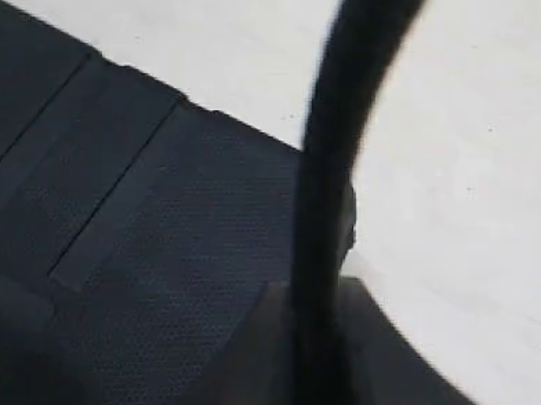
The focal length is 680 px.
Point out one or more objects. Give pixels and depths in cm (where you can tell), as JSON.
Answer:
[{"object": "case", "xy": [57, 185], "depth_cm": 22.8}, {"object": "cord", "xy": [362, 75]}]

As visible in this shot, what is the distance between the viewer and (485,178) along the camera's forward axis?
1.006ft

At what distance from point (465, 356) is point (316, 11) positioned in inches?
7.17

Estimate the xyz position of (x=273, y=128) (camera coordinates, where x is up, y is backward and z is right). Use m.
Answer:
(0.034, -0.313, 0.002)

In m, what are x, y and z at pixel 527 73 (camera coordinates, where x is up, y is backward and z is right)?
(0.064, -0.332, 0.127)

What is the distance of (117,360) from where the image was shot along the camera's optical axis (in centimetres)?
20.7

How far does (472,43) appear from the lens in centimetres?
33.9

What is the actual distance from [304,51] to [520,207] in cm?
12.6

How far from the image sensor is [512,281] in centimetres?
28.6

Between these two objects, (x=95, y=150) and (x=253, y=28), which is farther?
(x=253, y=28)

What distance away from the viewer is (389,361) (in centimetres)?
8.7

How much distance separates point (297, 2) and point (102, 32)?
9.9 cm

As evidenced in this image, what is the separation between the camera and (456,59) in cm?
33.4

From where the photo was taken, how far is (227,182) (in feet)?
0.754

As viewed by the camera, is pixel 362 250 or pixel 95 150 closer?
pixel 95 150

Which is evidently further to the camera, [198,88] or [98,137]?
[198,88]

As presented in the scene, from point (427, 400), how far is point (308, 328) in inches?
1.12

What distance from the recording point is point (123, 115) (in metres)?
0.239
